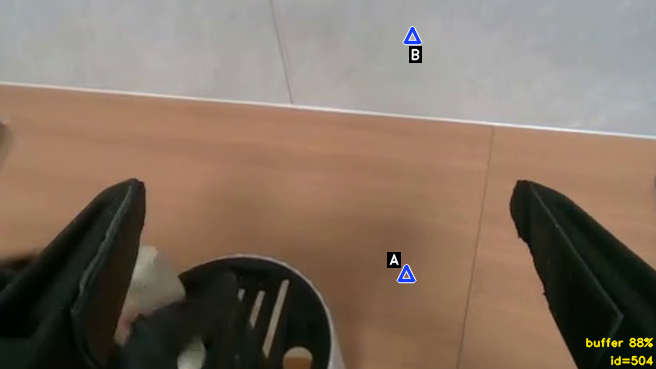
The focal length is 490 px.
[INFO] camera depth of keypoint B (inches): 25.7
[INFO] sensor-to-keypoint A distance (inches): 22.9
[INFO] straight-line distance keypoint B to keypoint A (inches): 12.1
